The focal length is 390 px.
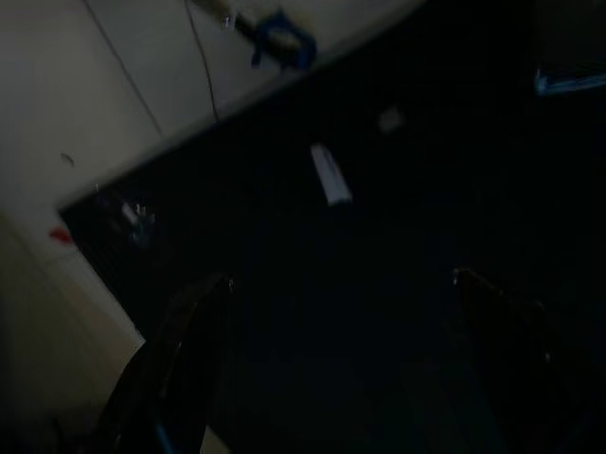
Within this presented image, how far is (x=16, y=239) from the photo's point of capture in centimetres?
88.7

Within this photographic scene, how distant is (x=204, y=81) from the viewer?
0.602m

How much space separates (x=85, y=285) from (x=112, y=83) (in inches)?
18.35

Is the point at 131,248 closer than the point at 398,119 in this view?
No

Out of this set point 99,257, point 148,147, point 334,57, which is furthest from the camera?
point 99,257

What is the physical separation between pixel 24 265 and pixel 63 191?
0.261 meters

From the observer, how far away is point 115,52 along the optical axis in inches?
24.73

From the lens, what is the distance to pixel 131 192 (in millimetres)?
734

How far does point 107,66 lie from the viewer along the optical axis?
64.3cm

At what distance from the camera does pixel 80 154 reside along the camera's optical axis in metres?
0.735

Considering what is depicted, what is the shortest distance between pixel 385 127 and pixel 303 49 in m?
0.161

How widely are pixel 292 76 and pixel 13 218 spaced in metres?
0.737

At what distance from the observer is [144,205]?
737 millimetres

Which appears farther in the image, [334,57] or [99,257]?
[99,257]

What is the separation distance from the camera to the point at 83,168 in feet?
2.446

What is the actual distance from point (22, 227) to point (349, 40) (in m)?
0.824

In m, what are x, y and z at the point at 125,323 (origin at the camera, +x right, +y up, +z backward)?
(-0.415, -0.222, -0.871)

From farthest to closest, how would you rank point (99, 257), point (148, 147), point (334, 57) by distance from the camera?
point (99, 257) > point (148, 147) > point (334, 57)

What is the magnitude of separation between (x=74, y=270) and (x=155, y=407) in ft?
3.117

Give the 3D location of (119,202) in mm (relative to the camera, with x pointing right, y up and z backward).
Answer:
(-369, 44, -753)

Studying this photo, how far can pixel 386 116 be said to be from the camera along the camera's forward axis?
556 mm

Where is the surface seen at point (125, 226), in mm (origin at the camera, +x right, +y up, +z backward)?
(-367, -2, -771)
